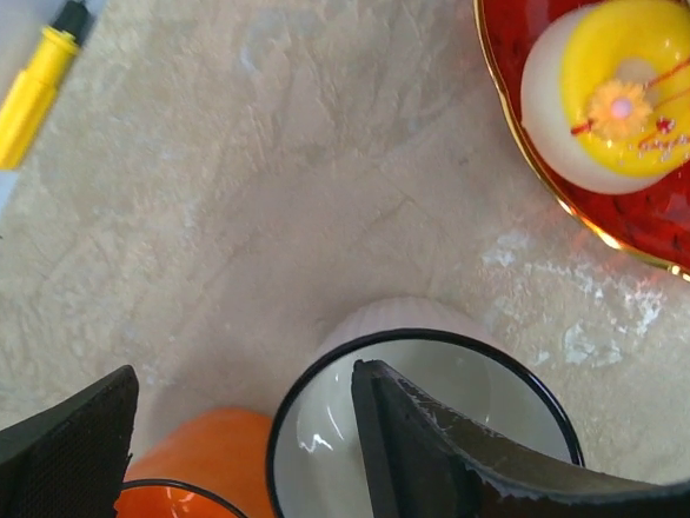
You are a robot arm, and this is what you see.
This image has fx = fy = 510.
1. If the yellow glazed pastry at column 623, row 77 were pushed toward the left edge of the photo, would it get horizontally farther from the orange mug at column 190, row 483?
no
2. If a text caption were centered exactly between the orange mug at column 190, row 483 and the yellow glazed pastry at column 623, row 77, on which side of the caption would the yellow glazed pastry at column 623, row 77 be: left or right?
right
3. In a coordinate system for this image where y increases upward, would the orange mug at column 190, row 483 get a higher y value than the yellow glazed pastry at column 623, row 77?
no
